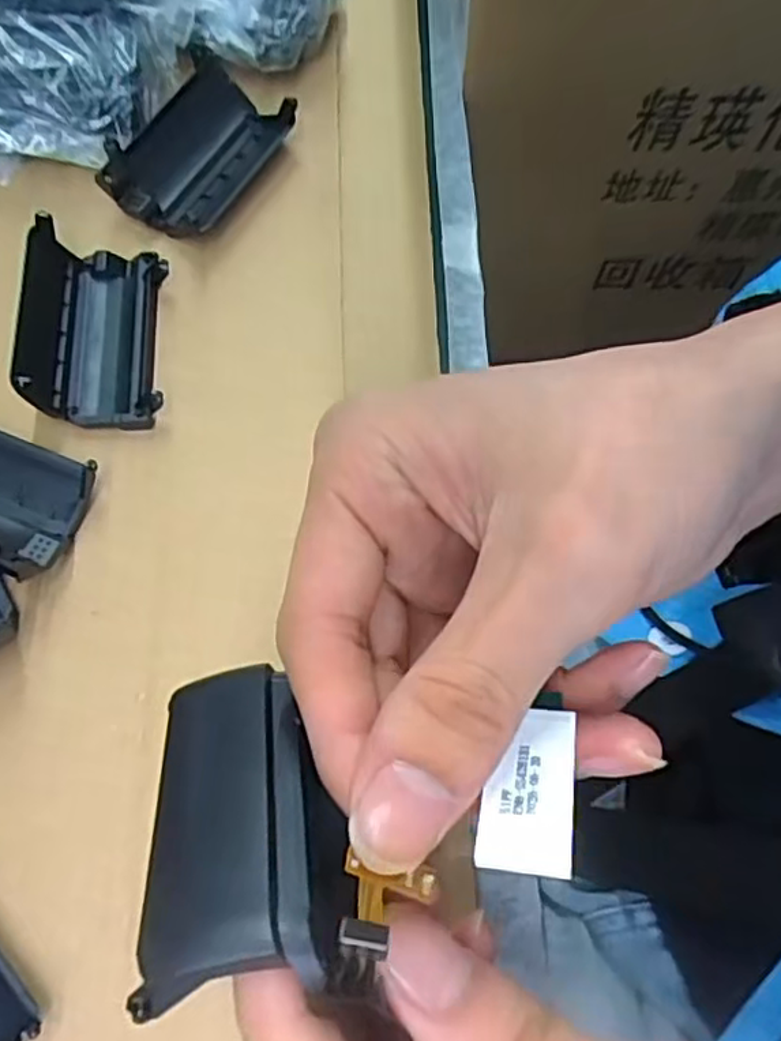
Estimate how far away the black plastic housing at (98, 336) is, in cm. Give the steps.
Edges: (49, 215), (49, 417)
Physical size ≈ 7.1 cm
Size in the image = 417 − 215 = 202 px
Focal length ≈ 800 px
Depth = focal length × physical size ÷ size in the image = 800 × 7.1 ÷ 202 = 28.1 cm
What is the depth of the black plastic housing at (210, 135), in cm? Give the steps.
Edges: (293, 98), (169, 237)
Physical size ≈ 7.3 cm
Size in the image = √((293 − 169)² + (237 − 98)²) = 186 px
Depth = focal length × physical size ÷ size in the image = 800 × 7.3 ÷ 186 = 31.4 cm
